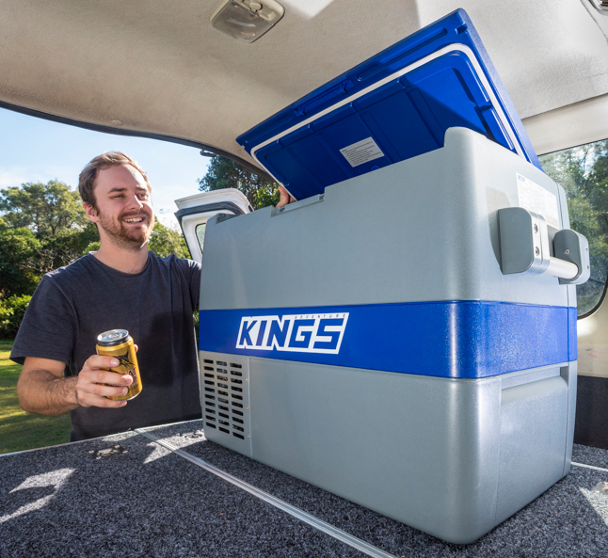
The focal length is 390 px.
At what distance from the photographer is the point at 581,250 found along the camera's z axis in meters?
0.72

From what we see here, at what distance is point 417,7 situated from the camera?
1.36 m

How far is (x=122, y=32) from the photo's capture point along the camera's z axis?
1.37m

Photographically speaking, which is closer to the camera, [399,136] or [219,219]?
[399,136]

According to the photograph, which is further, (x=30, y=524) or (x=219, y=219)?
(x=219, y=219)

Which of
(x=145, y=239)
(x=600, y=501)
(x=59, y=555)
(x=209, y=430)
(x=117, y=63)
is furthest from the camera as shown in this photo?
(x=145, y=239)

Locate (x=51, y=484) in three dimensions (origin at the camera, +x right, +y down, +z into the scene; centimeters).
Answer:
(-54, 44, 84)

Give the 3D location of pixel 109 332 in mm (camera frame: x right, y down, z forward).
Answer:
(-457, 126, 930)

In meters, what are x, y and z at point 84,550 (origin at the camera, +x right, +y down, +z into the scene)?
(-0.33, 0.41, 0.60)

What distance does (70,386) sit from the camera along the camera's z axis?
1244 mm

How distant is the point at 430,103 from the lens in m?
0.69

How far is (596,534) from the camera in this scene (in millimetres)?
624

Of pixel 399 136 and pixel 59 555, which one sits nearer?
pixel 59 555

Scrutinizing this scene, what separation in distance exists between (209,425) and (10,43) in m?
1.40

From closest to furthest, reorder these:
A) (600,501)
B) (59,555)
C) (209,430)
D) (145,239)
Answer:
(59,555), (600,501), (209,430), (145,239)

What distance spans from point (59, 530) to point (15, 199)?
29.9 meters

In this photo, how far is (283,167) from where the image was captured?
3.13ft

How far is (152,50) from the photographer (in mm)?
1456

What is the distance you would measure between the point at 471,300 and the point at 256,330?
0.49 metres

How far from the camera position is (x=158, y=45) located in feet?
4.74

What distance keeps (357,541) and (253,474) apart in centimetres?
32

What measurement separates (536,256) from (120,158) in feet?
6.75

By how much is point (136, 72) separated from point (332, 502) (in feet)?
5.27
